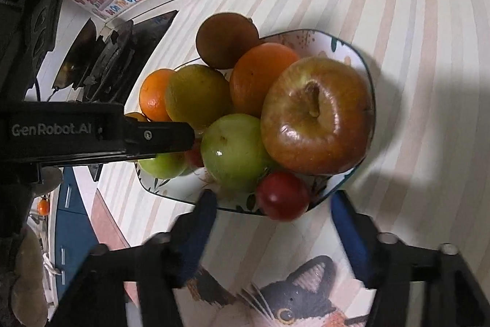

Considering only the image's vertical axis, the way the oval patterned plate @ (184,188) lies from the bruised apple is down.
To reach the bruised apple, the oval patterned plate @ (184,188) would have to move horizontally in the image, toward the right.
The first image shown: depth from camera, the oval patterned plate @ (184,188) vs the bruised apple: farther
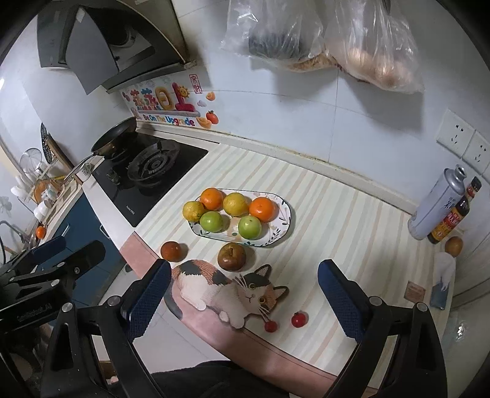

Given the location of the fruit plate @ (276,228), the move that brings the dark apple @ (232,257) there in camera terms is 106 mm to the right, 54 mm up and 71 mm forward.
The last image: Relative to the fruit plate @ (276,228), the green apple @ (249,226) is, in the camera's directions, 69 mm to the left, 11 mm up and 43 mm back.
